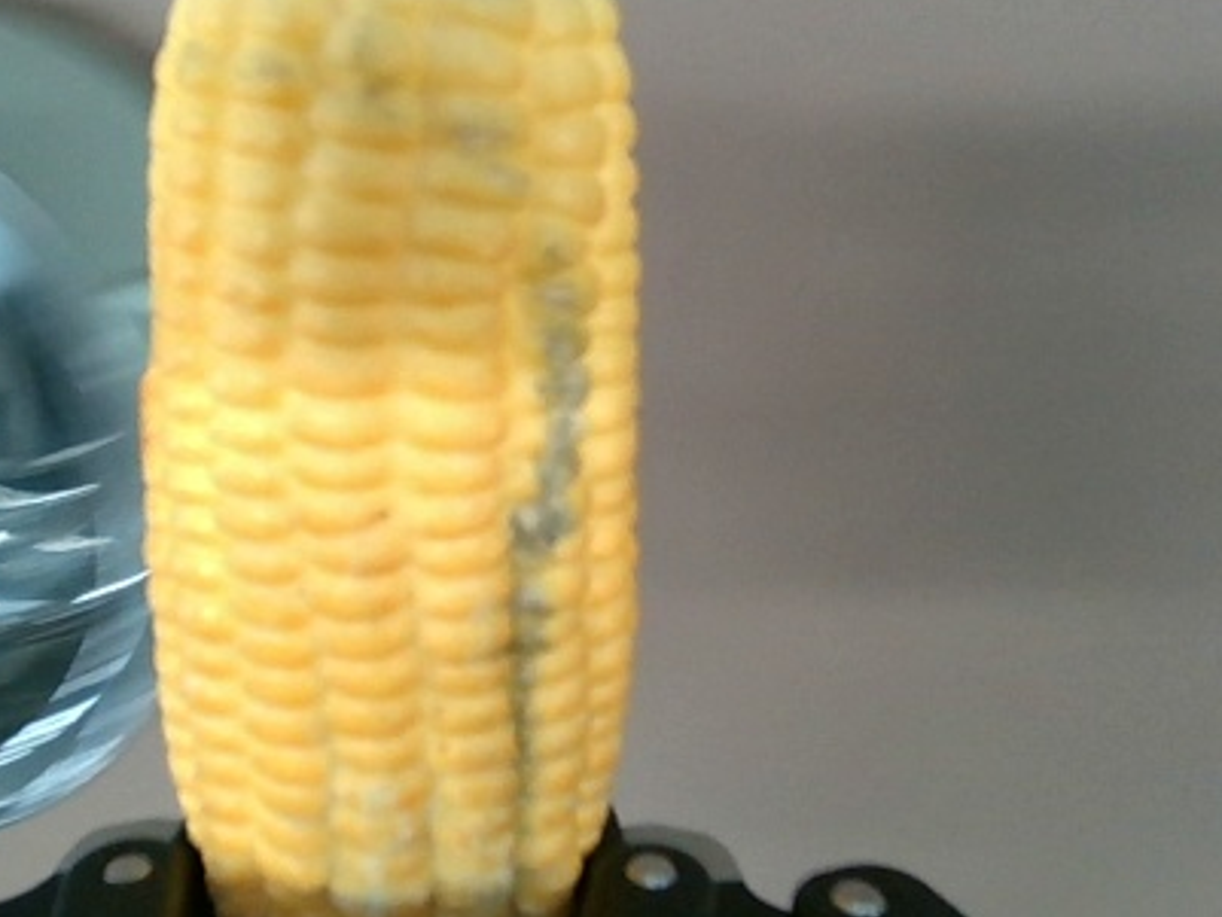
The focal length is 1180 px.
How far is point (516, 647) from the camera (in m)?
0.108
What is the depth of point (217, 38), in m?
0.098
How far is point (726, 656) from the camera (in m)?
0.452
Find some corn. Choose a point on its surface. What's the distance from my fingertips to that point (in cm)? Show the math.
Where the fingertips would meet: at (426, 778), depth: about 16.4 cm
Corn: at (391, 382), depth: about 10.1 cm
Ahead = object depth - fingertip depth = 10.1 - 16.4 = -6.3 cm
Right of the fingertips: about 0.1 cm
Down from the fingertips: about -5.7 cm
Total distance = sqrt(ahead^2 + right^2 + down^2) = sqrt((-6.3)^2 + 0.1^2 + (-5.7)^2) = 8.5 cm
